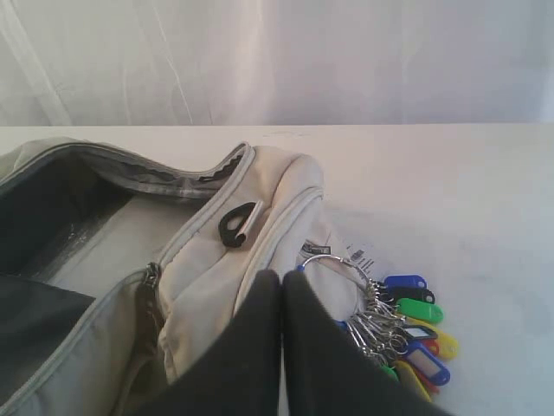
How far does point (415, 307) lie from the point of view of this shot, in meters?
0.456m
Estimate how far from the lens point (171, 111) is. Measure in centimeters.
95.5cm
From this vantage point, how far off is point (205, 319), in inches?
10.6in
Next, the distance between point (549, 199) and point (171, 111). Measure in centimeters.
73.3cm
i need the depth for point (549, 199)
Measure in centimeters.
57.4cm
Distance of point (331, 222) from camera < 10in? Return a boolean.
false
